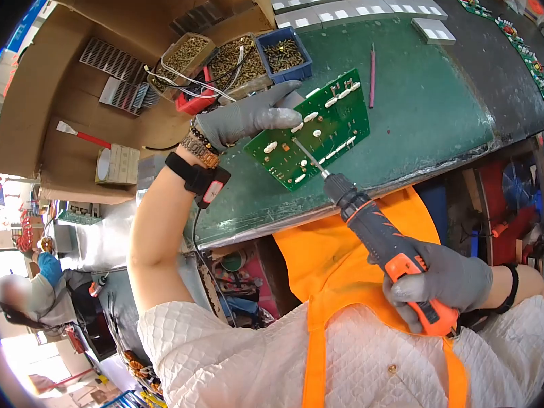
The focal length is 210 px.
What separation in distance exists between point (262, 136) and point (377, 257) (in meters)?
0.200

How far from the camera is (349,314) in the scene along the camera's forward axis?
0.219m

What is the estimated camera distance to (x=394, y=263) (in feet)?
0.559

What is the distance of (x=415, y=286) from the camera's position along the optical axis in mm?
138

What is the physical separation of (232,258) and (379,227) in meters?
0.575

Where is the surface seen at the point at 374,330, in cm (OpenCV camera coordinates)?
(11.8, 15.2, 19.2)

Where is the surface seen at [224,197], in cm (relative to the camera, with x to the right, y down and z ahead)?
(-10.2, -1.4, 43.9)

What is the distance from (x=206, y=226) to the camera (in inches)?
17.77

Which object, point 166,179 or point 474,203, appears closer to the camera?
point 166,179

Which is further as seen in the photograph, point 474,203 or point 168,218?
point 474,203

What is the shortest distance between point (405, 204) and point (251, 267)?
24.84 inches

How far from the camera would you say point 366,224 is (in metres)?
0.197

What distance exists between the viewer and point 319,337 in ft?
0.655

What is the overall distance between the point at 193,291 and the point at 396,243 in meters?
0.479

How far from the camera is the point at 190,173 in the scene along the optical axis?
254 millimetres

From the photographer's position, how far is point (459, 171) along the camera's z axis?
84.4 centimetres

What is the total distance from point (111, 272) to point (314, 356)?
778 millimetres

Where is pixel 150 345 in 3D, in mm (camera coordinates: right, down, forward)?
(-138, 158, 163)

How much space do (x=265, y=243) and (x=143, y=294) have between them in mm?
660

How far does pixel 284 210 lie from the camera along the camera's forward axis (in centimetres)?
40.2
